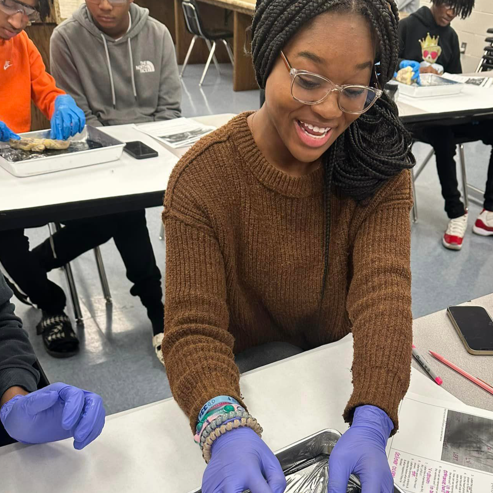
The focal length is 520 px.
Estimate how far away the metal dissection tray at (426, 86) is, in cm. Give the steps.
Endpoints: (398, 85), (462, 85)
Real size ≈ 32.7 cm
Size in the image = 462 - 398 = 64 px
Depth = focal length × real size / size in the image = 520 × 32.7 / 64 = 265.7 cm
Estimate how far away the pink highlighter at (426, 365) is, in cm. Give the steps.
Endpoints: (412, 349), (441, 385)
Real size ≈ 8.8 cm
Size in the image = √((441 - 412)² + (385 - 349)²) = 46 px
Depth = focal length × real size / size in the image = 520 × 8.8 / 46 = 99.5 cm
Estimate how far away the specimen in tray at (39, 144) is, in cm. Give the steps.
Endpoints: (9, 144), (69, 146)
Real size ≈ 19.2 cm
Size in the image = √((69 - 9)² + (146 - 144)²) = 60 px
Depth = focal length × real size / size in the image = 520 × 19.2 / 60 = 166.4 cm
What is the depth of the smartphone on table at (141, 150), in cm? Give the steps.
Endpoints: (126, 142), (153, 157)
Real size ≈ 10.8 cm
Size in the image = √((153 - 126)² + (157 - 142)²) = 31 px
Depth = focal length × real size / size in the image = 520 × 10.8 / 31 = 181.2 cm
